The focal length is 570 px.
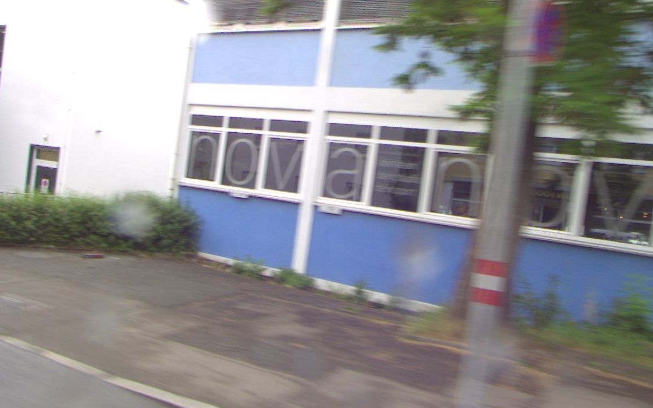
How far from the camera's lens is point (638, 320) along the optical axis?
868cm

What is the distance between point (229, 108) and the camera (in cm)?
1421

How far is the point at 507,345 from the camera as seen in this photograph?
6364 millimetres

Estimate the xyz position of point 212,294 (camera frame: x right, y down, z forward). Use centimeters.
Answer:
(-161, 123, 804)

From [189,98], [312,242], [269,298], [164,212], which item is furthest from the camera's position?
[189,98]

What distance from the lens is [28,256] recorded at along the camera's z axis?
32.5ft

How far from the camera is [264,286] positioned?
10743 mm

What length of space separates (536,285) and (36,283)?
27.1 ft

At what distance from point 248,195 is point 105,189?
9051 millimetres

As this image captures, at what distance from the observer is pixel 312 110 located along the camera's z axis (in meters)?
13.0

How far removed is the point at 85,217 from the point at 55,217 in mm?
734

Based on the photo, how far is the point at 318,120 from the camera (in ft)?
42.4

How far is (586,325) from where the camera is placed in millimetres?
9290

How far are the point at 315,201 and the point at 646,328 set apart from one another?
6822 mm

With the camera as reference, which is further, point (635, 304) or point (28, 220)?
point (28, 220)

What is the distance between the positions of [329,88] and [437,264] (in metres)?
4.44

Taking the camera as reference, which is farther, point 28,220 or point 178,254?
point 178,254

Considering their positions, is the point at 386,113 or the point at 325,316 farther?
the point at 386,113

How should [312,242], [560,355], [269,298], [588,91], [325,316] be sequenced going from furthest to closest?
[312,242] > [269,298] > [325,316] > [560,355] > [588,91]

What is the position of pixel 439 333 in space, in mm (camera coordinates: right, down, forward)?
(1314, 1455, 6722)

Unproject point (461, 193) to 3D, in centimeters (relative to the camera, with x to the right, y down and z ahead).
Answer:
(493, -36, 2116)

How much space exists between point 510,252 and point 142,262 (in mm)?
7591

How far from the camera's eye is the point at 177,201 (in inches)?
579
